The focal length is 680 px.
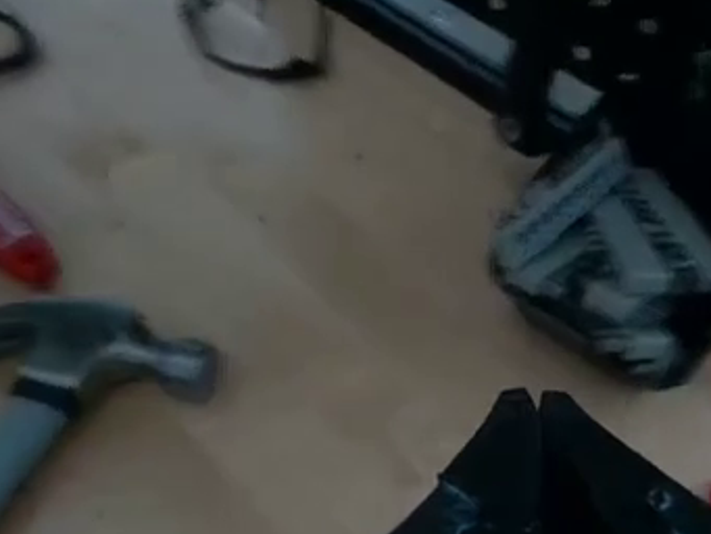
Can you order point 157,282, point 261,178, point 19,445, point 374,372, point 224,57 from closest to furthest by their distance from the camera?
point 19,445, point 374,372, point 157,282, point 261,178, point 224,57

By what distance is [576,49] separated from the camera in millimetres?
374

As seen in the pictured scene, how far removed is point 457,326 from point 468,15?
214mm

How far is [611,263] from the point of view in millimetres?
255

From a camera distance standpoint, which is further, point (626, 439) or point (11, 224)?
point (11, 224)

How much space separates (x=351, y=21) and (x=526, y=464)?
44.7cm

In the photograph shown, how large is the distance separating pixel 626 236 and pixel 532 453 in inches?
8.03

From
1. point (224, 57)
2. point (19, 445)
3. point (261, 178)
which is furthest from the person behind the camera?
point (224, 57)

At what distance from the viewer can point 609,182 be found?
285 mm

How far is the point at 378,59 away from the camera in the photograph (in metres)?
0.451

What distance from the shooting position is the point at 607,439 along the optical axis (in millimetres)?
80

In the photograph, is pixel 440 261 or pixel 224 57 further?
pixel 224 57

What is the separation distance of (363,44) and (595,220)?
0.807 feet

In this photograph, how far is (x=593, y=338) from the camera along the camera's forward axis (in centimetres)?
25.5

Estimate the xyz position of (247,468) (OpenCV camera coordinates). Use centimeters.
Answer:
(-4.1, 7.8, 27.0)

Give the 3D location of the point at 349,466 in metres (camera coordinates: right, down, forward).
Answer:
(-0.002, 0.079, 0.269)

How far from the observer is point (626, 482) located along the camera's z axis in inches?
2.63

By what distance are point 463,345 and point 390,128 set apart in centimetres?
15.6

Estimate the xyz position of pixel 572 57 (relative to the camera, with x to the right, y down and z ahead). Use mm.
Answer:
(125, -120, 379)

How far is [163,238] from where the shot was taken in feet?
1.138

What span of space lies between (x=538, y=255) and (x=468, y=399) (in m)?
0.069

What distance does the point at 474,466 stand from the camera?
0.073 metres

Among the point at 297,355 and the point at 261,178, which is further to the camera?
the point at 261,178
